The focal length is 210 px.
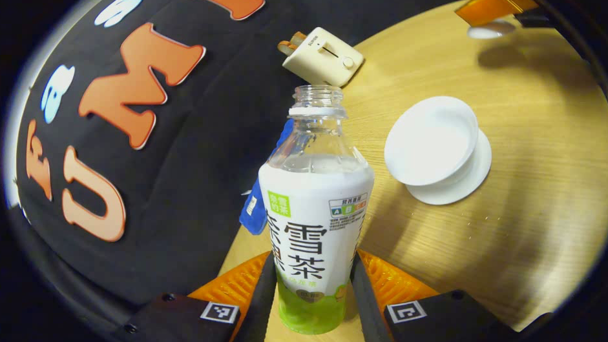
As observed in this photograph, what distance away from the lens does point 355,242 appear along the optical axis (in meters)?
0.101

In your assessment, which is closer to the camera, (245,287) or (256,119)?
(245,287)

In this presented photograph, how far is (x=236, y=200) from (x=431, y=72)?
59.2 cm

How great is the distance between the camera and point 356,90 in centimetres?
39.0

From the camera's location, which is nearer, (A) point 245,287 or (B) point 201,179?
(A) point 245,287

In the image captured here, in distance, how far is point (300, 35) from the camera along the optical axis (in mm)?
395

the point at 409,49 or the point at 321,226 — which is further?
the point at 409,49

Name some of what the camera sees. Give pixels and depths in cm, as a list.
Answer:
- open teacup (431, 138): 14.0 cm
- tilted bottle (314, 215): 8.4 cm

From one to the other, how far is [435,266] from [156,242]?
2.276 ft

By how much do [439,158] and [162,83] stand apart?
24.40 inches

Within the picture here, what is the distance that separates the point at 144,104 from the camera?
405 mm

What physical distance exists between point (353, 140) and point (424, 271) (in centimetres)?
23.6

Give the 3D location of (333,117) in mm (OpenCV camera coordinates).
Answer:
(13, -28, 91)

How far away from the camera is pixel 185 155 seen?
495 mm

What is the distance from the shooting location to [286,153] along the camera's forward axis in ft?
0.300

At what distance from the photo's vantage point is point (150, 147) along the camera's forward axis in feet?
1.459

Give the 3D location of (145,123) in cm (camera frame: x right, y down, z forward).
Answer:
(-42.9, -14.1, 42.0)

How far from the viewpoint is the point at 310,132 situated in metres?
0.093
